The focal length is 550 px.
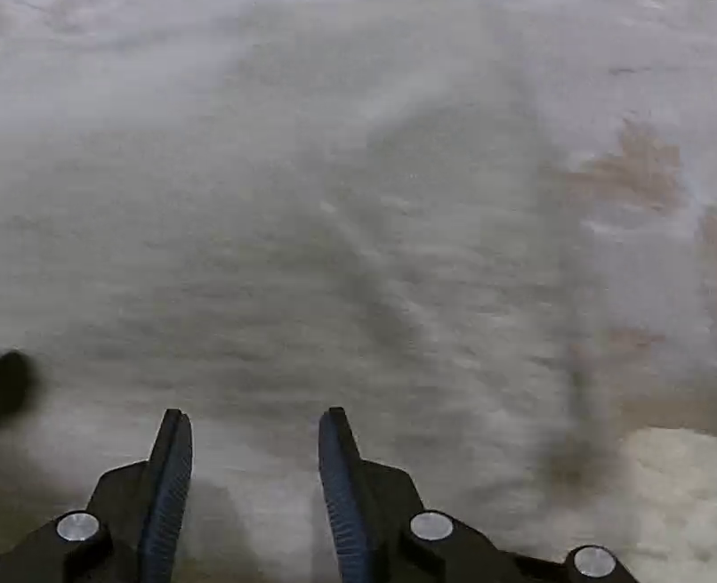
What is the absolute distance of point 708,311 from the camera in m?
0.19

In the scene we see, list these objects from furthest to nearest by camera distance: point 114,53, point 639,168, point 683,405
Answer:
1. point 114,53
2. point 639,168
3. point 683,405

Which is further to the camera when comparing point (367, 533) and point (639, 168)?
point (639, 168)

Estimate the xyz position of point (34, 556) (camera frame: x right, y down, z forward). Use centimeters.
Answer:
(-4.6, 4.0, 6.4)

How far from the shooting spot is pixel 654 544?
5.97 inches

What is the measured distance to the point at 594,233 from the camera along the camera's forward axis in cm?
20.8

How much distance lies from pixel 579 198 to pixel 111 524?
207 millimetres

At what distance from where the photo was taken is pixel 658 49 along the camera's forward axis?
25.3 cm

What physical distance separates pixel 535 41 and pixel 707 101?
0.330 feet

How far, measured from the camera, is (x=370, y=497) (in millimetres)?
91

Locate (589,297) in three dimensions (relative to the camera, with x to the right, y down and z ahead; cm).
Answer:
(8.9, 0.2, 19.7)

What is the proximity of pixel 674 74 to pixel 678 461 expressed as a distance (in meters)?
0.20

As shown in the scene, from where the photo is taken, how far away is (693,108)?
0.23 meters

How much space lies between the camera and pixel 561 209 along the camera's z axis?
21.4 cm

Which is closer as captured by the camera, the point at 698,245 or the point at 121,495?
the point at 121,495

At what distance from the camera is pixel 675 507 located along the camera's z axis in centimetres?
15.7
